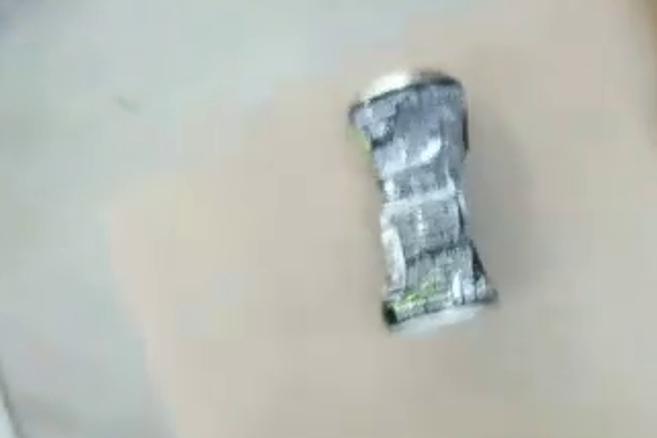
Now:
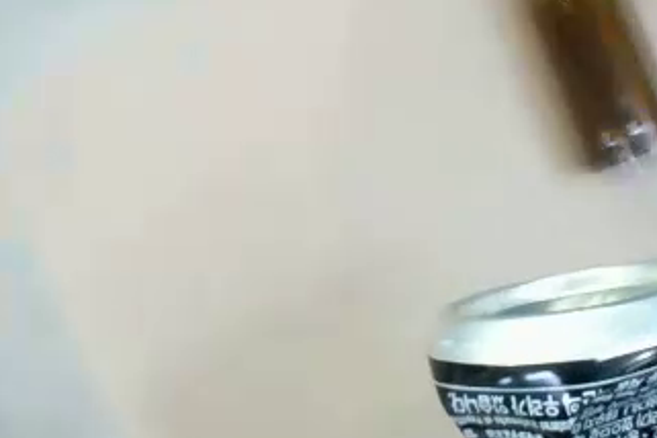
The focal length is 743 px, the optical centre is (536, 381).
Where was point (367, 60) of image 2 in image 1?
[505, 181]
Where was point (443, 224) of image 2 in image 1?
[590, 379]
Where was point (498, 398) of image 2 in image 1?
moved
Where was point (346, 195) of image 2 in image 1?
[479, 340]
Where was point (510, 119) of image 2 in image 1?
out of view
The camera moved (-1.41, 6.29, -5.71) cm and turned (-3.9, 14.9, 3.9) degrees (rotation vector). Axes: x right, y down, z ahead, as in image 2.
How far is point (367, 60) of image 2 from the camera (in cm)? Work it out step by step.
In image 1: (505, 181)
Lens distortion: too large to triangulate
Depth by eye ≈ 37.0 cm
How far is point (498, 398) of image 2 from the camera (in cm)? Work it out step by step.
In image 1: it moved, so can't triangulate
Depth by eye ≈ 12.1 cm
